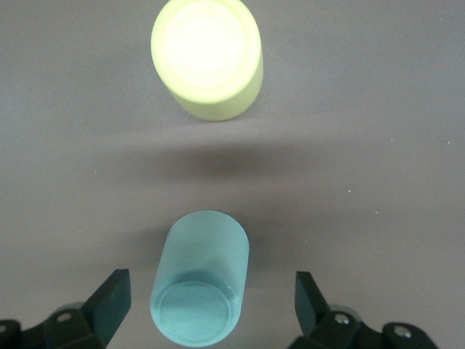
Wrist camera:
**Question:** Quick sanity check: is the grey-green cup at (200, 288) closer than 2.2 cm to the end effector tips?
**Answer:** yes

